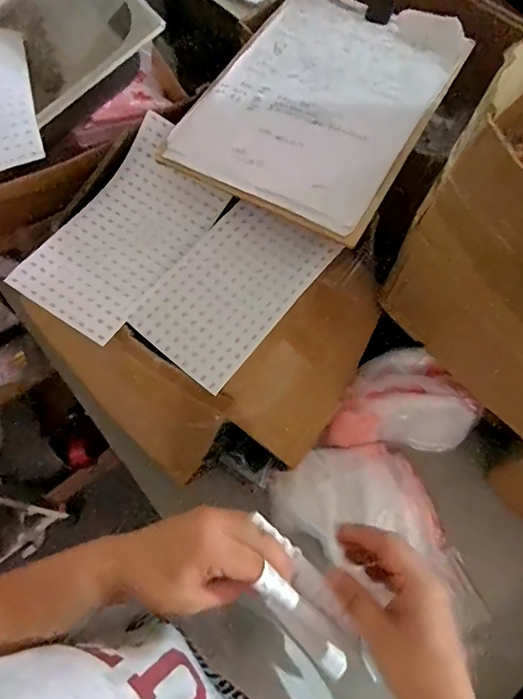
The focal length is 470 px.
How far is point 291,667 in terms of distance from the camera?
418mm

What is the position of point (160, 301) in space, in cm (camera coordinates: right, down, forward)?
(-10.0, -4.8, 46.4)

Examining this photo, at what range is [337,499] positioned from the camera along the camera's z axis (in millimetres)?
565

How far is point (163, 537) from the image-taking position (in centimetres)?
35.0

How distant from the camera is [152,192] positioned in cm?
51.2

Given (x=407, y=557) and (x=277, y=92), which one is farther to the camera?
(x=277, y=92)

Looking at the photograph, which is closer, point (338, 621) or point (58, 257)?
point (338, 621)

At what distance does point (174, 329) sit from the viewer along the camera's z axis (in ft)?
1.487

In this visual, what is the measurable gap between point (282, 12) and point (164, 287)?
371 mm

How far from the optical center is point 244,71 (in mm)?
511

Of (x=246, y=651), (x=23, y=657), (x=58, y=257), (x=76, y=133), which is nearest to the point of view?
(x=23, y=657)

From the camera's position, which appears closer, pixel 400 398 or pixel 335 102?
pixel 335 102

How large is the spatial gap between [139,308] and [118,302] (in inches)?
0.86

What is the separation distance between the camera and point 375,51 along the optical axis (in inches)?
20.81

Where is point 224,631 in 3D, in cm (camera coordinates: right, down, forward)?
(-3.2, 24.3, 41.2)

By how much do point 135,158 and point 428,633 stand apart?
20.12 inches

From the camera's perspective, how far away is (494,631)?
1.703ft

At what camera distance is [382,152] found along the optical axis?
473mm

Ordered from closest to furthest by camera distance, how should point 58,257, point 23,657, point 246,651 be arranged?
point 23,657 → point 246,651 → point 58,257

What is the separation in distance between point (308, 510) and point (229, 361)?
0.232m

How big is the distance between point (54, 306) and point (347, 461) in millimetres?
382

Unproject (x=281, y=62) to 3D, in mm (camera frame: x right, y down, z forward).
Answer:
(22, -320, 520)

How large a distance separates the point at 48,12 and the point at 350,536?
2.177ft
